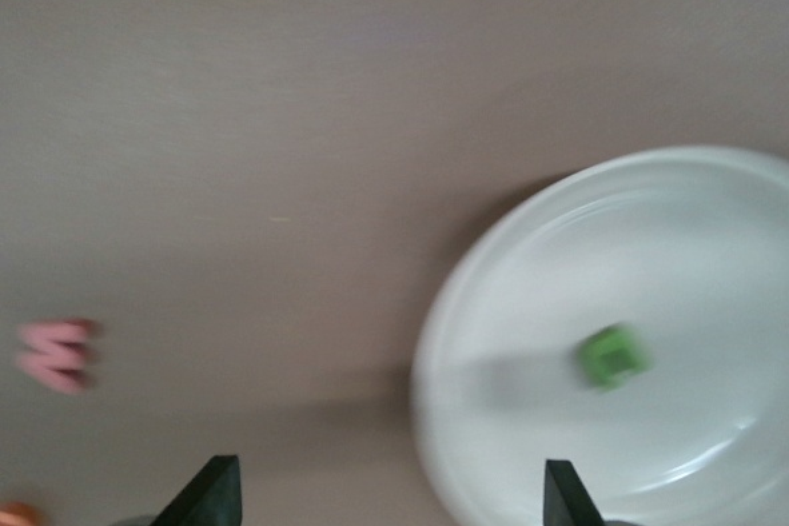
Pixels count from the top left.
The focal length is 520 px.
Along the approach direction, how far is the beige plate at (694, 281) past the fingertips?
approx. 6.4cm
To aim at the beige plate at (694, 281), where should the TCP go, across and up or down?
right 12.6cm, then up 5.3cm
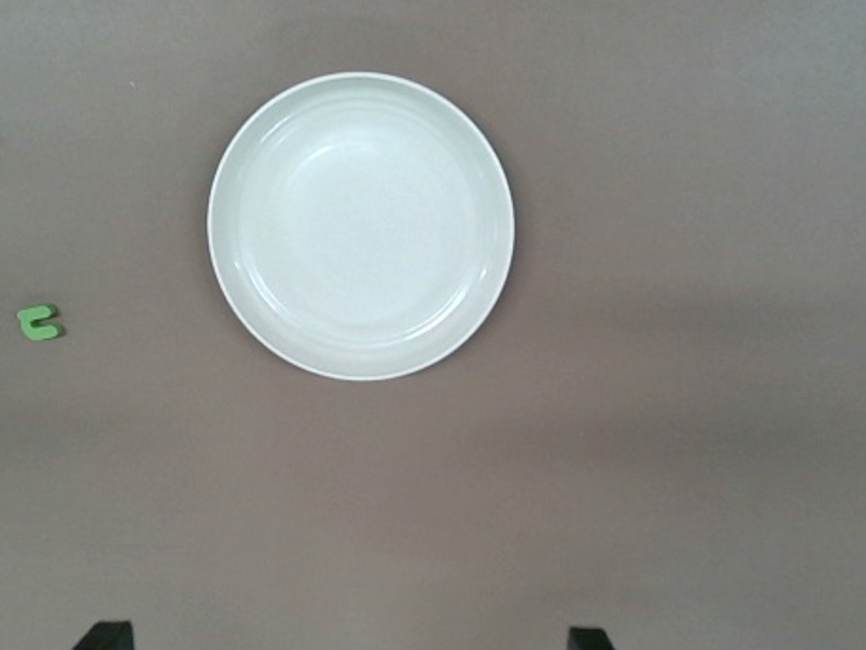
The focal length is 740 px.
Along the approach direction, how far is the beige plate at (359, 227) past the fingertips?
approx. 34.7cm
